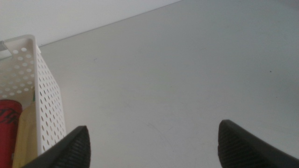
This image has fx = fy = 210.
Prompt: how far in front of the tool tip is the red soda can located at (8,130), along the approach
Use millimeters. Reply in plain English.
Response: Counting only the direction the gripper points, the red soda can located at (8,130) is ahead of the jaw tips by 211 mm.

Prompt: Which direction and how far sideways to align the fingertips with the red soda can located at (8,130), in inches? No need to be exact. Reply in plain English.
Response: The side-to-side move that centers the gripper on the red soda can located at (8,130) is 10 in left.

